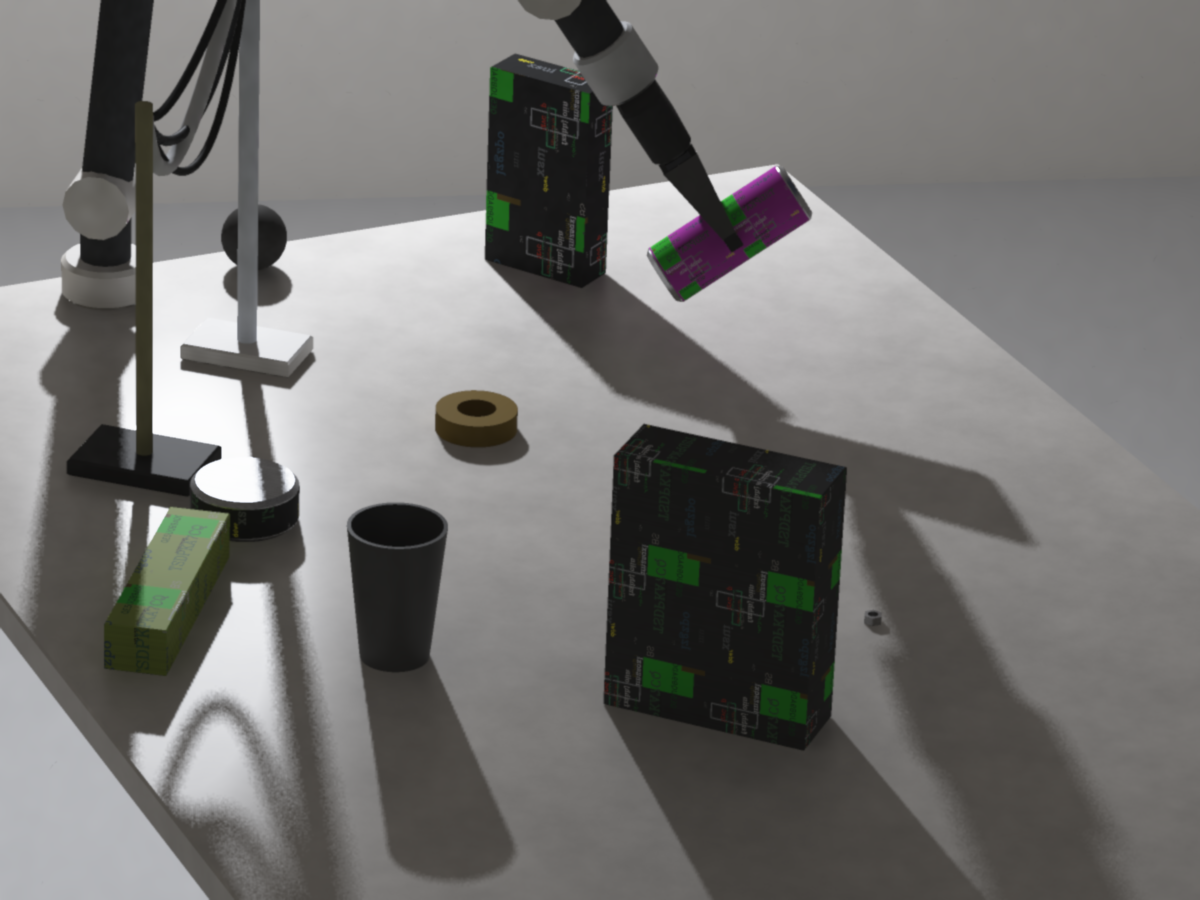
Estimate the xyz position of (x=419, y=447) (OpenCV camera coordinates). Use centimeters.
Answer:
(-14.5, -0.2, 434.3)

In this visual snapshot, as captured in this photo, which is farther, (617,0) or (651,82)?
(617,0)

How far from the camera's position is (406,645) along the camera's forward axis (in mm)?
3995

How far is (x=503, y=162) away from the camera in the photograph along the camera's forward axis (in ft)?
15.167

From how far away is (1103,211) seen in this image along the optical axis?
281.27 inches

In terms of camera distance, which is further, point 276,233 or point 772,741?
point 276,233

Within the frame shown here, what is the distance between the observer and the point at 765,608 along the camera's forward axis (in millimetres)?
3885

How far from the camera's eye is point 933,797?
3869mm

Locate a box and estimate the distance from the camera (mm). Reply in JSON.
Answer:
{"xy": [547, 172], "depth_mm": 4601}

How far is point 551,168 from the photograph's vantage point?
181.01 inches

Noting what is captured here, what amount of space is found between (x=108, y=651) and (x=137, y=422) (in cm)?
32.9

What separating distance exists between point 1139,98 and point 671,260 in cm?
286.0

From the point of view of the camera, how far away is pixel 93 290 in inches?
178.79

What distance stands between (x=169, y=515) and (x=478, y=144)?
2988 millimetres

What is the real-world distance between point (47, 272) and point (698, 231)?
254.0cm

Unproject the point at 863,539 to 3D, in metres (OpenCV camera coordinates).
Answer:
(0.206, 0.070, 4.227)

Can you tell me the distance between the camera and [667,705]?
3952 mm

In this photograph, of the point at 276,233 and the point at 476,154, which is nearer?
the point at 276,233
